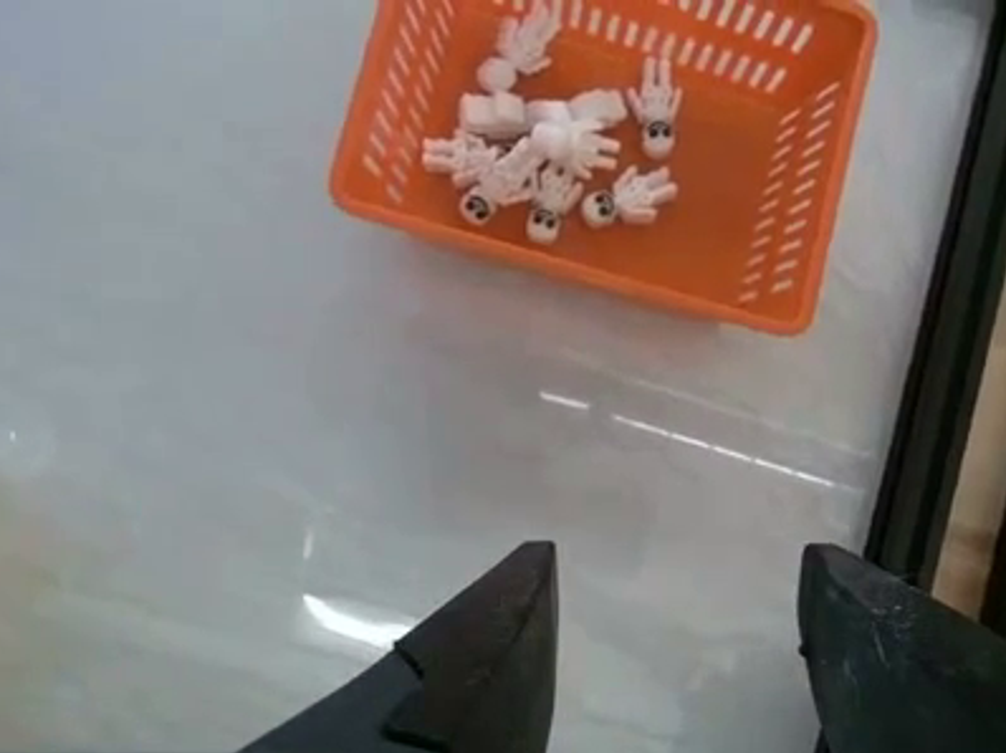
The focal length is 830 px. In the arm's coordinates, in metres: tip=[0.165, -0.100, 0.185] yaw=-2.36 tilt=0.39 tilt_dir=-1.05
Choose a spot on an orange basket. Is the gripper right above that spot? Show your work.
Orange basket: at (605, 152)
Going straight down, the gripper lands at: (594, 511)
Gap right in the picture ≈ 0.002 m
Gap up in the picture ≈ 0.129 m
Picture right, in the arm's axes = (cos(yaw), sin(yaw)) = (cos(-2.36), sin(-2.36)) = (-0.710, -0.704)
Picture up, in the arm's axes = (-sin(yaw), cos(yaw)) = (0.704, -0.710)
Move = gap right × picture right + gap up × picture up = 0.002 × (-0.710, -0.704) + 0.129 × (0.704, -0.710) = (0.089, -0.093) m
New position = tip + move = (0.165, -0.100) + (0.089, -0.093) = (0.254, -0.193) m
Distance to move = √(0.089² + (-0.093)²) = 0.129 m
Lined up (within 0.02 m)? 0.129 ≥ 0.02, so no
